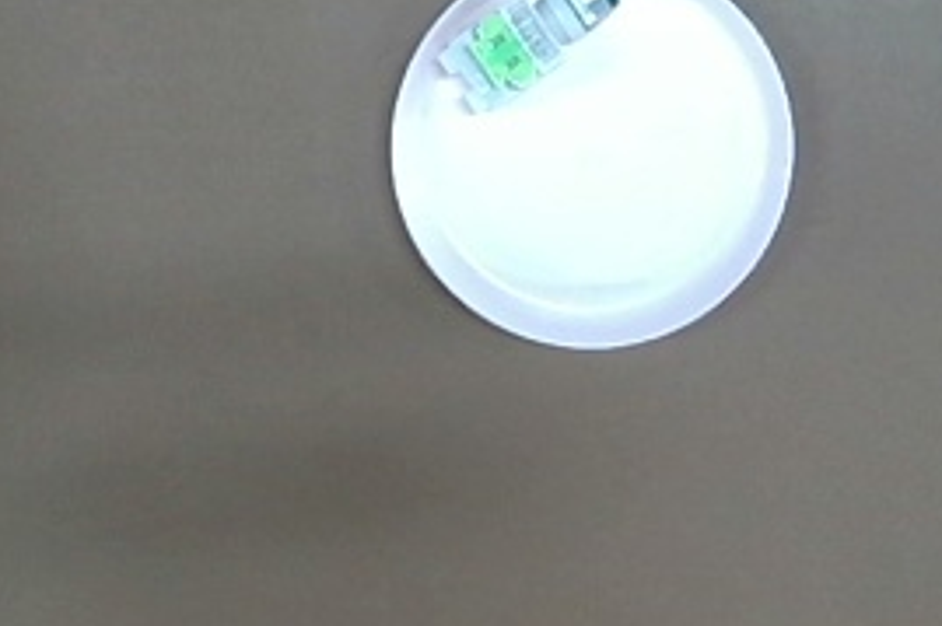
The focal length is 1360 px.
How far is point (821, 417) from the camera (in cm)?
65.5
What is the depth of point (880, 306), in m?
0.648
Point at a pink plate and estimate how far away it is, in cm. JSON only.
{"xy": [621, 243], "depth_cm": 64.3}
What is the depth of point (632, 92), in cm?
63.6
